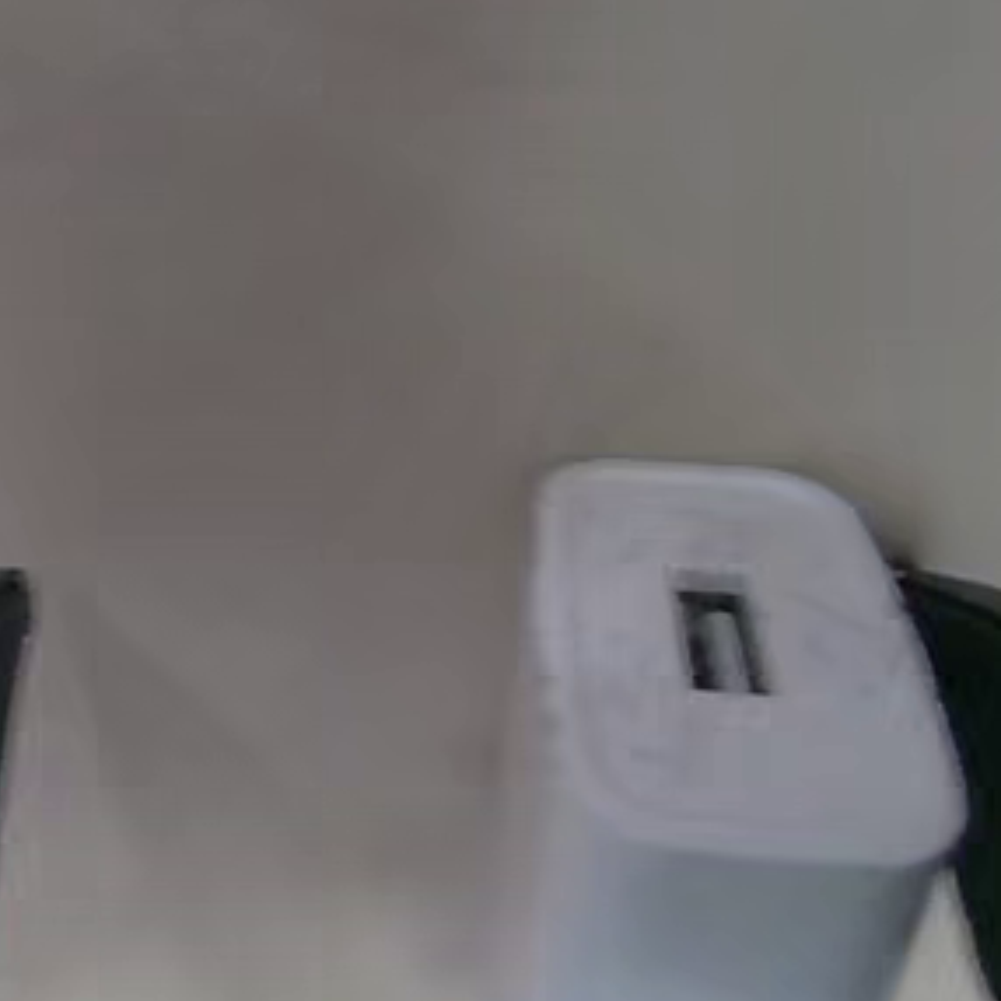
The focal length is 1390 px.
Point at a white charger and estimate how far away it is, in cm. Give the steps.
Location: (719, 855)
Edges: (518, 874), (924, 900)
Apparent size = √((924 − 518)² + (900 − 874)²) = 407 px
Actual size ≈ 2.3 cm
Depth = focal length × actual size / apparent size = 1390 × 2.3 / 407 = 7.9 cm
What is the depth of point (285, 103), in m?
0.088
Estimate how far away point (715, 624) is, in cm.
8.6
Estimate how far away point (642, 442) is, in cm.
9.9
